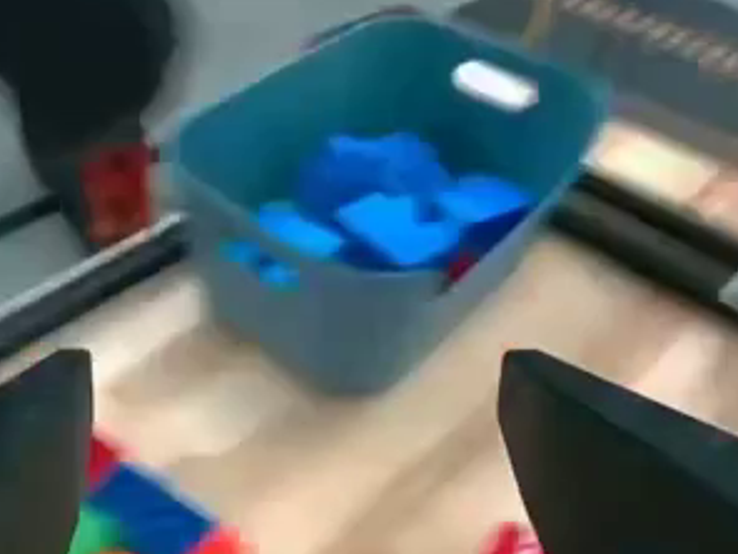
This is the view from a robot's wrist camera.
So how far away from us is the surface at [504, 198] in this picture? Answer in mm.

605

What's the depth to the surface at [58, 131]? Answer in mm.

110

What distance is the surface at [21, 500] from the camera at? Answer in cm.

7.6

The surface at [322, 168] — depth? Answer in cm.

54.9

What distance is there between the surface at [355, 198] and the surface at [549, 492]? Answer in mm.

456

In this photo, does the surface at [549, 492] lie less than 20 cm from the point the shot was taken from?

yep

